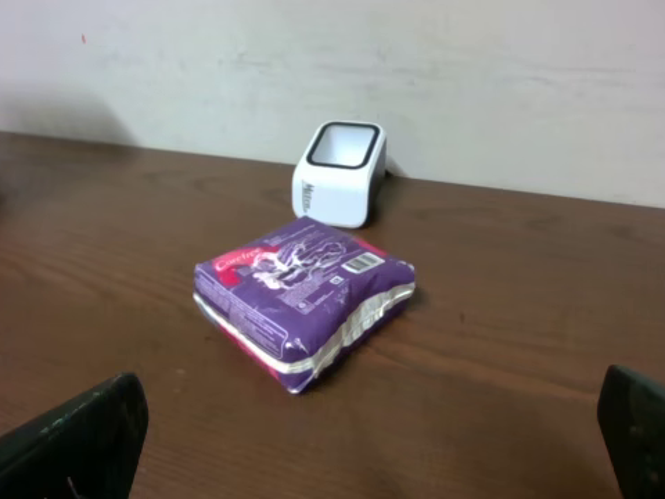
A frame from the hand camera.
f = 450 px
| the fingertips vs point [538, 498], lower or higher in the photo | higher |
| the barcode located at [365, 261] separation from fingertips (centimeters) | 25 |
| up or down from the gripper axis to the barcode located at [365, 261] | down |
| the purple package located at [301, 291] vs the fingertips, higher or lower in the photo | higher |
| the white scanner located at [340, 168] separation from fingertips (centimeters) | 41 |
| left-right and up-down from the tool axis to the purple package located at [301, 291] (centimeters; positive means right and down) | (-5, 8) |
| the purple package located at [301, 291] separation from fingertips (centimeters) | 22 |
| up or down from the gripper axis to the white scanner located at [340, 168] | down |
